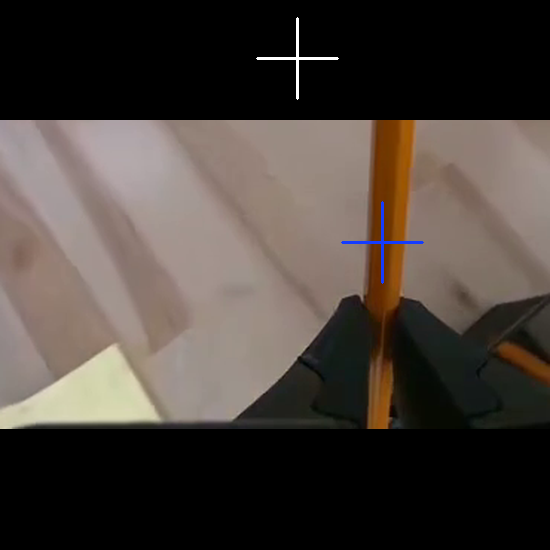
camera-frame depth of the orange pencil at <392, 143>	8 centimeters.
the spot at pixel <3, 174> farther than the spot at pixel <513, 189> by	6 centimeters.
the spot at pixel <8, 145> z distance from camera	33 centimeters.
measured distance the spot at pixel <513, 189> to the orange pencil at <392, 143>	22 centimeters.
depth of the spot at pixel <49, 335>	31 centimeters.
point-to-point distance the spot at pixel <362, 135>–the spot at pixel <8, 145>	23 centimeters.
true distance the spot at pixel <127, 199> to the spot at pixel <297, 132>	11 centimeters.
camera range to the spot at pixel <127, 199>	31 centimeters.
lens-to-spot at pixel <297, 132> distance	30 centimeters.
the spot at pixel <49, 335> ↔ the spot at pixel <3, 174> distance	11 centimeters.
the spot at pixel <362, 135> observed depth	29 centimeters.
